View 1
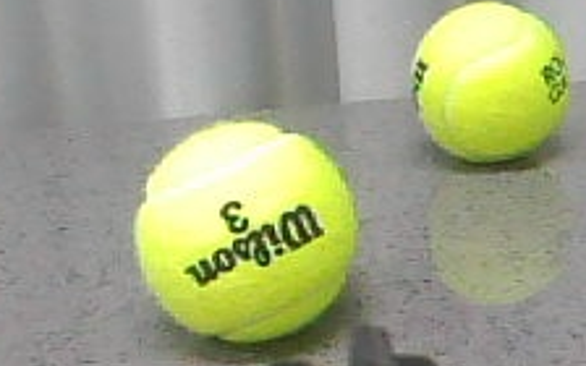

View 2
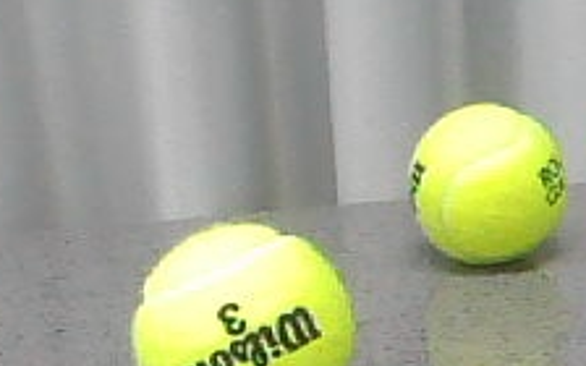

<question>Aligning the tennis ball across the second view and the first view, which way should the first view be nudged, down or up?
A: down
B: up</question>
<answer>A: down</answer>
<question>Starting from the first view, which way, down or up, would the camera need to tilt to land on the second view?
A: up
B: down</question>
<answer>A: up</answer>
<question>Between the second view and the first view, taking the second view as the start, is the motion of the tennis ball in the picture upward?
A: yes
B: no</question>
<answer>A: yes</answer>
